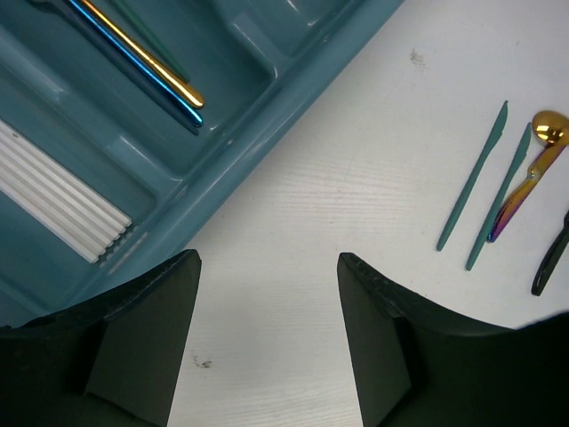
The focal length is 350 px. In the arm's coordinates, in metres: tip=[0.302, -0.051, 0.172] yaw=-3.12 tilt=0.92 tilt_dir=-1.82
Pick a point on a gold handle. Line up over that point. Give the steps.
Gold handle: pixel (192, 97)
Going straight down, the gripper lands at: (214, 237)
Error right in the image ≈ -0.021 m
Error up in the image ≈ 0.111 m
Image right, in the arm's axes = (cos(yaw), sin(yaw)) = (cos(-3.12), sin(-3.12)) = (-1.000, -0.022)
Image up, in the arm's axes = (-sin(yaw), cos(yaw)) = (0.022, -1.000)
Move = error right × image right + error up × image up = -0.021 × (-1.000, -0.022) + 0.111 × (0.022, -1.000) = (0.023, -0.111) m
Goal = tip + move = (0.302, -0.051) + (0.023, -0.111) = (0.325, -0.162) m
Distance to move = √(0.023² + (-0.111)²) = 0.113 m
Lined up to begin with (within 0.02 m)? 0.113 ≥ 0.02, so no
